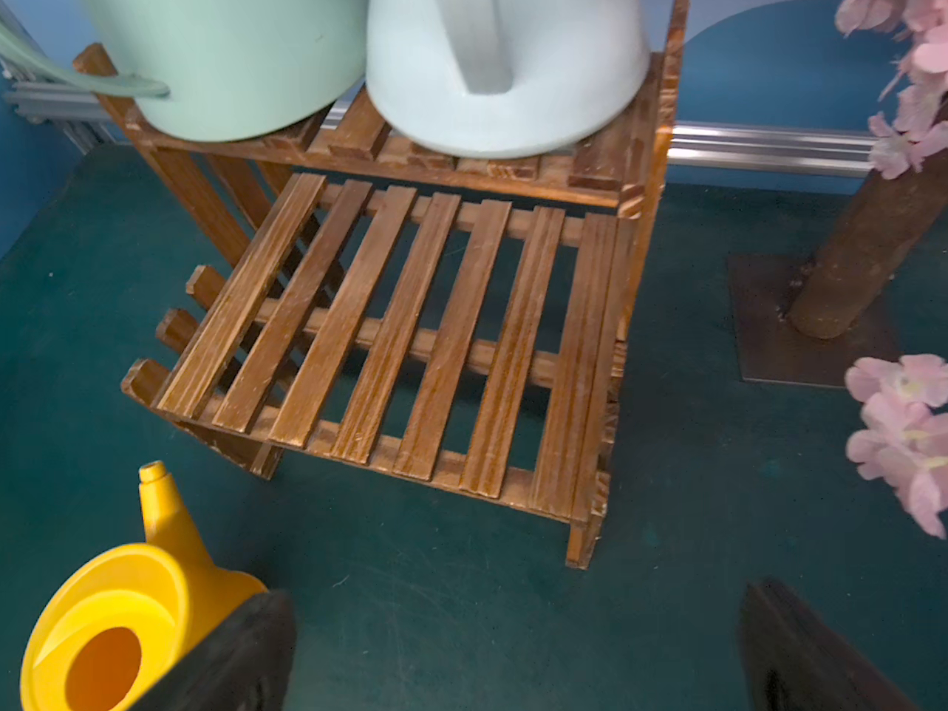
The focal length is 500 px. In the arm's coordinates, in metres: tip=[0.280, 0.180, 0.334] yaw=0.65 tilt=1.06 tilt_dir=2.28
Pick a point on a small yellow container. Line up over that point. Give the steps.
Small yellow container: at (111, 655)
Spot straight below the gripper: (540, 687)
Offset right in the picture: about -0.256 m
Offset up in the picture: about 0.010 m
Picture right, in the arm's axes = (cos(yaw), sin(yaw)) = (cos(0.65), sin(0.65)) = (0.796, 0.605)
Picture up, in the arm's axes = (-sin(yaw), cos(yaw)) = (-0.605, 0.796)
Move = offset right * picture right + offset up * picture up = -0.256 * (0.796, 0.605) + 0.010 * (-0.605, 0.796) = (-0.210, -0.147) m
Goal = tip + move = (0.280, 0.180) + (-0.210, -0.147) = (0.070, 0.033) m
Distance to move = sqrt((-0.210)^2 + (-0.147)^2) = 0.256 m
Already lined up (within 0.02 m)? 0.256 >= 0.02, so no
